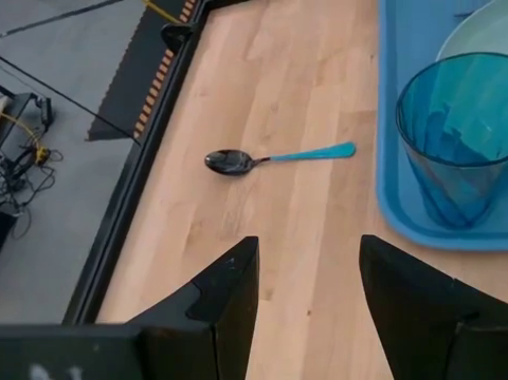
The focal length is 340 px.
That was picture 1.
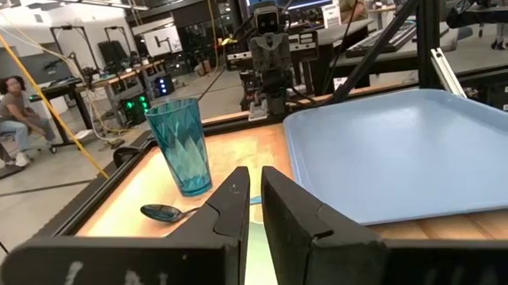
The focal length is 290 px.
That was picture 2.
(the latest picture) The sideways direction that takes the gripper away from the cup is right.
